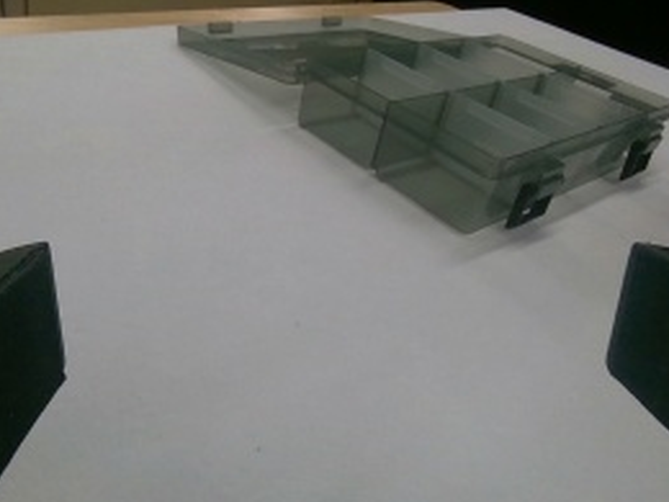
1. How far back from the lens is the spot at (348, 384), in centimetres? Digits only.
18.1
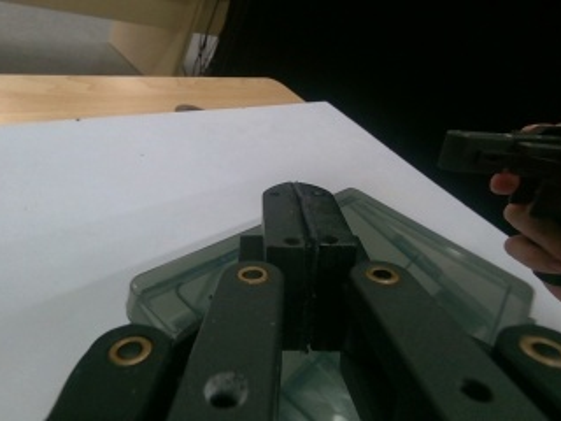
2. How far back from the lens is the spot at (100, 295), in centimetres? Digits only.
18.6
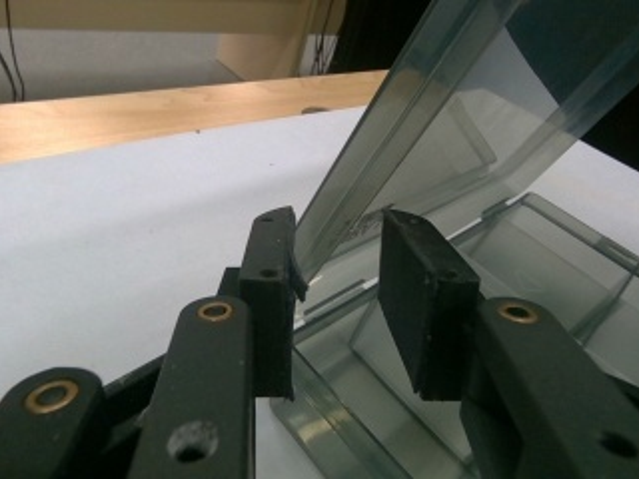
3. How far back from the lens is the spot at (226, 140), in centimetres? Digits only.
29.3
